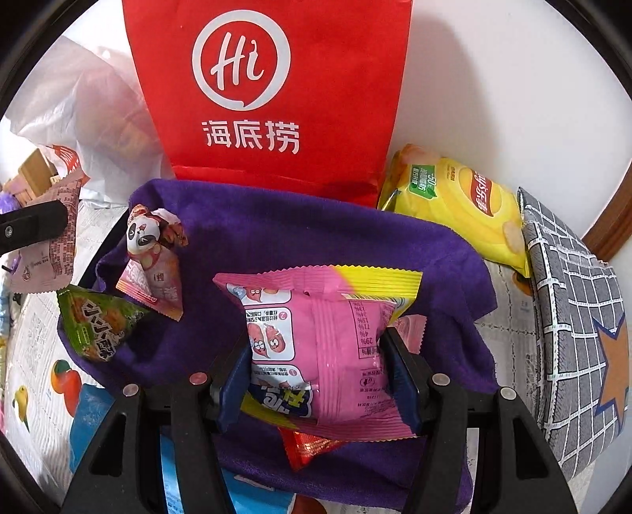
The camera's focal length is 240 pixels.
Figure out whether the yellow chip bag @ (x=454, y=206) or the surface at (x=165, y=206) is nearer the camera.
A) the yellow chip bag @ (x=454, y=206) B) the surface at (x=165, y=206)

A

Figure out whether the red packet @ (x=308, y=447) or the cloth @ (x=296, y=237) is nearer the camera.
A) the red packet B) the cloth

A

Figure out whether the surface at (x=445, y=347) or the surface at (x=469, y=277) is nearer the camera.
A) the surface at (x=469, y=277) B) the surface at (x=445, y=347)

B

